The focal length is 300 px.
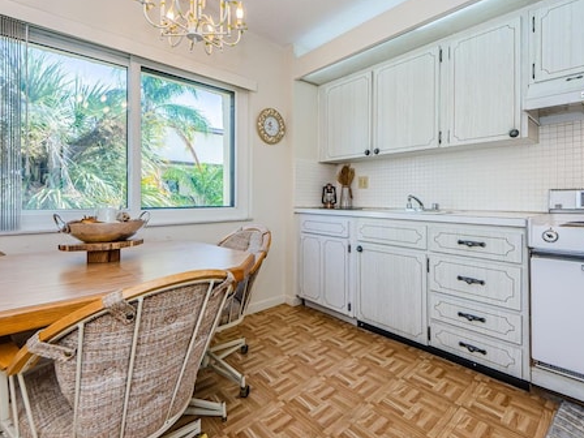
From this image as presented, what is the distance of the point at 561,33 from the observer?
1.78 metres

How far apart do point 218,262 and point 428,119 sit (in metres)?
2.04

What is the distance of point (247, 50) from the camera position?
2840 millimetres

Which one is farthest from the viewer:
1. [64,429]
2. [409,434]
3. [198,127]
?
[198,127]

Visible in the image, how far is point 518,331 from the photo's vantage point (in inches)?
71.2

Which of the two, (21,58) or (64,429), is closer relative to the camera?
(64,429)

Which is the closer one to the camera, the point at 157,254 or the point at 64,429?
the point at 64,429

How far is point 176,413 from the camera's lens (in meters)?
1.05

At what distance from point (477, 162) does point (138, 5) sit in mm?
2928

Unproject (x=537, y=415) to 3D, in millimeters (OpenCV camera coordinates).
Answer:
(1255, 995, 1604)

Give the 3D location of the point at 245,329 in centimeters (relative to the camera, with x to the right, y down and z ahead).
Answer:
(-40, 94, 265)

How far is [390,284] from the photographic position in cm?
241

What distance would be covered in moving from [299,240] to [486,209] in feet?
5.52

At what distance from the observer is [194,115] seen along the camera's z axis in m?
2.73

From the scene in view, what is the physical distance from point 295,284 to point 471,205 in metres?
1.80

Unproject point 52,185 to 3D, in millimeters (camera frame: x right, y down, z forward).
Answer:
(-1587, -228, 1986)

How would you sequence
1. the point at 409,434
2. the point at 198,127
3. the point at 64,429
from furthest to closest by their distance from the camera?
1. the point at 198,127
2. the point at 409,434
3. the point at 64,429

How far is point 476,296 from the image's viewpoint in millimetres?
1964

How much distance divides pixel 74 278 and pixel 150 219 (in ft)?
3.94

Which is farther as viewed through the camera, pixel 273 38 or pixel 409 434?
pixel 273 38

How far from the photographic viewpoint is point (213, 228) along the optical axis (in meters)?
2.75

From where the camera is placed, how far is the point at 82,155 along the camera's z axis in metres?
2.10

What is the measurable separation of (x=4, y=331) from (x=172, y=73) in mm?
2288
